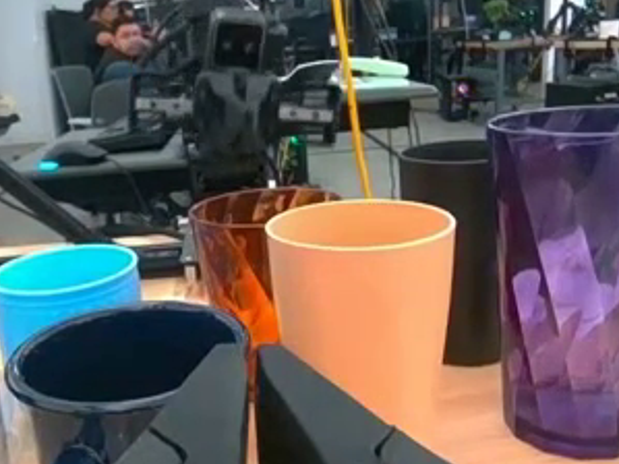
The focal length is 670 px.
Pixel 85,175 appears at a camera distance of 113.4 centimeters.
Pixel 328,208 appears at a camera distance of 32.4 centimeters.
A straight line from pixel 483,94 to pixel 328,208 would be 475.1 centimeters long.
In the real scene, pixel 479,189 and pixel 85,175 are separated by 88.2 centimeters, point to point.
Of pixel 116,187 and pixel 483,94, the one with the larger depth is pixel 483,94.
